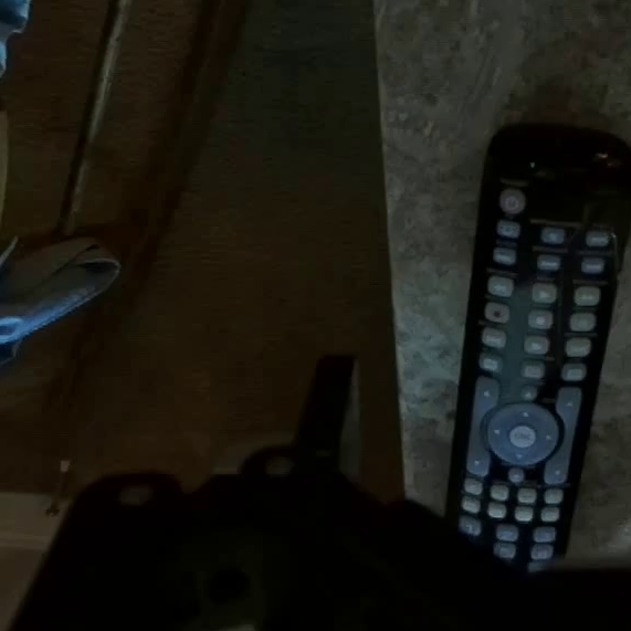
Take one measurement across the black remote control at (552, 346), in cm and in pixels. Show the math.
Real size ≈ 4.6 cm
Opposite edges: (466, 333), (603, 354)
Size in the image = √((603 - 466)² + (354 - 333)²) = 139 px
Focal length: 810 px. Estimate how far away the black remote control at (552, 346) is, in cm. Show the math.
Depth = focal length × real size / size in the image = 810 × 4.6 / 139 = 26.8 cm
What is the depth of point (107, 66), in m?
0.676
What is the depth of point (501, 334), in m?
0.269
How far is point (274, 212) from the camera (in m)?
0.905
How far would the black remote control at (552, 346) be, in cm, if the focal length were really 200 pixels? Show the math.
Depth = focal length × real size / size in the image = 200 × 4.6 / 139 = 6.6 cm
